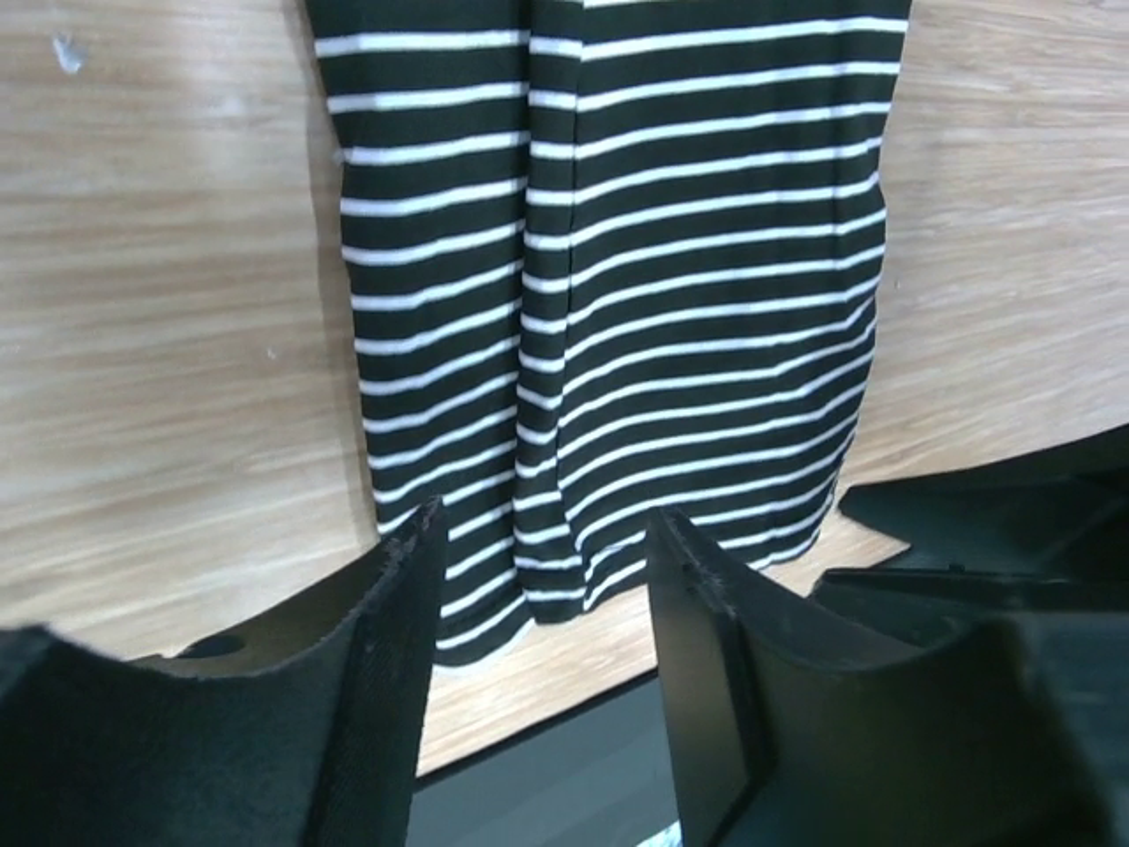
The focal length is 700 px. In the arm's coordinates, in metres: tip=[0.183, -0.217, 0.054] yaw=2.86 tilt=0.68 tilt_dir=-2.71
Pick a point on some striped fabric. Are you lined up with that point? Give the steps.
Striped fabric: at (613, 210)
Spot straight below the gripper: (476, 444)
Offset right in the image ≈ 0.037 m
Offset up in the image ≈ 0.055 m
Image right, in the arm's axes = (cos(yaw), sin(yaw)) = (cos(2.86), sin(2.86)) = (-0.961, 0.278)
Image up, in the arm's axes = (-sin(yaw), cos(yaw)) = (-0.278, -0.961)
Move = offset right * image right + offset up * image up = 0.037 * (-0.961, 0.278) + 0.055 * (-0.278, -0.961) = (-0.051, -0.043) m
Target = tip + move = (0.183, -0.217) + (-0.051, -0.043) = (0.132, -0.260) m
Length of the move = sqrt((-0.051)^2 + (-0.043)^2) = 0.067 m
Lined up (within 0.02 m)? 0.067 >= 0.02, so no
